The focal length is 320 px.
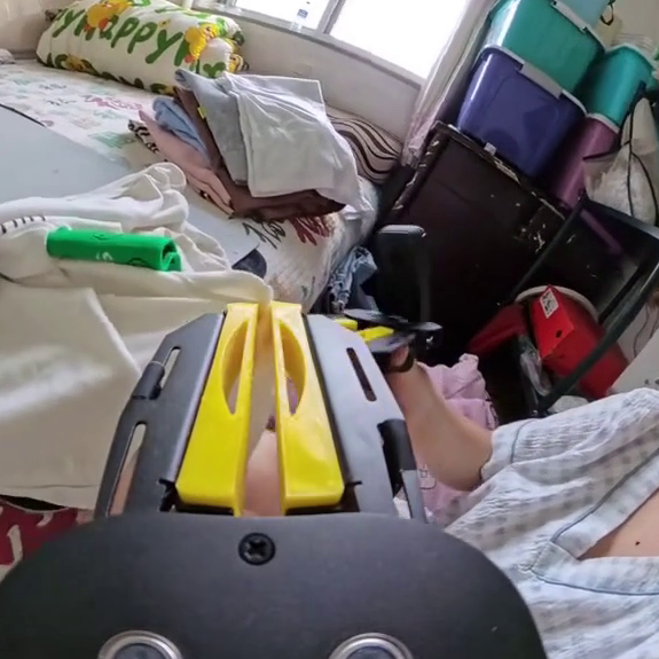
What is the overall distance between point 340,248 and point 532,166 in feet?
2.501

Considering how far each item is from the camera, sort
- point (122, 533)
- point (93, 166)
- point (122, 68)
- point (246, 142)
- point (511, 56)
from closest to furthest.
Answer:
point (122, 533) → point (93, 166) → point (246, 142) → point (511, 56) → point (122, 68)

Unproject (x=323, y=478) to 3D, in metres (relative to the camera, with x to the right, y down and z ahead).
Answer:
(0.000, 0.033, 0.068)

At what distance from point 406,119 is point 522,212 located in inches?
32.29

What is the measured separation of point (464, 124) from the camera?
93.1cm

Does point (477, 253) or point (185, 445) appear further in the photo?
point (477, 253)

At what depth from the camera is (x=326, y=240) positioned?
27.07 inches

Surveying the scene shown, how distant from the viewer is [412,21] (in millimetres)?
1248

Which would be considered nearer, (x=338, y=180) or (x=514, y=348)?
(x=338, y=180)

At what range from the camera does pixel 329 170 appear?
57.6cm

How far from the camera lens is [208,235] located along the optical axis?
0.386m

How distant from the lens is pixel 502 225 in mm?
993

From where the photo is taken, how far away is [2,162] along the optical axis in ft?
0.908

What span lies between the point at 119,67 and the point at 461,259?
1.695 meters

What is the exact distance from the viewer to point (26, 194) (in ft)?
0.880

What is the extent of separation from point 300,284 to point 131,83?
4.713 feet

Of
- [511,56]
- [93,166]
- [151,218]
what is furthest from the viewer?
[511,56]

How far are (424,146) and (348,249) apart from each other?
71.8 centimetres

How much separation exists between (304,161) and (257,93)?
0.196 metres

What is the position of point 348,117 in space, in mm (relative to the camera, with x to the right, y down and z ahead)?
(129, -989, 1327)

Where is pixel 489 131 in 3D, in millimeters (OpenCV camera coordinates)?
(567, -631, 893)

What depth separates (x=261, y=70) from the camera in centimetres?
137.9

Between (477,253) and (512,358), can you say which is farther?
(477,253)
